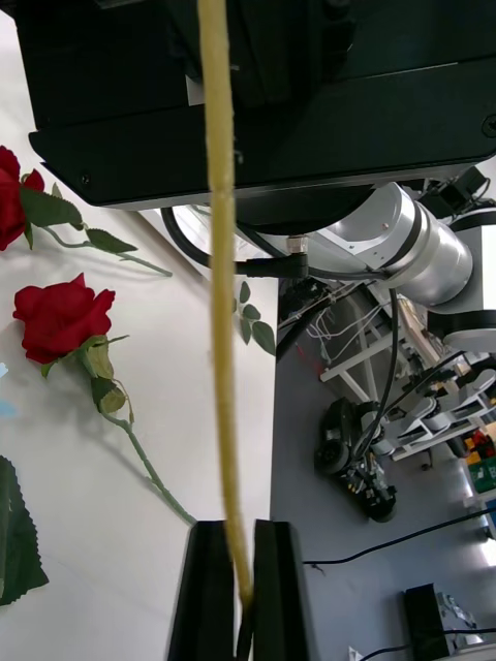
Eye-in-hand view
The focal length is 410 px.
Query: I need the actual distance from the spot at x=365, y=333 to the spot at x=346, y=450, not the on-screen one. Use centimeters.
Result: 192.6
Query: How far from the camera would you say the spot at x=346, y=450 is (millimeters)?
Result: 2241
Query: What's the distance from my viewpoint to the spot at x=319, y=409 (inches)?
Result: 105.1
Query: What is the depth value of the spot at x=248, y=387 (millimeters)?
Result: 607
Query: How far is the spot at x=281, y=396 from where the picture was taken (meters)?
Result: 2.357
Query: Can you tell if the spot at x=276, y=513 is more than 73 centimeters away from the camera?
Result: Yes.
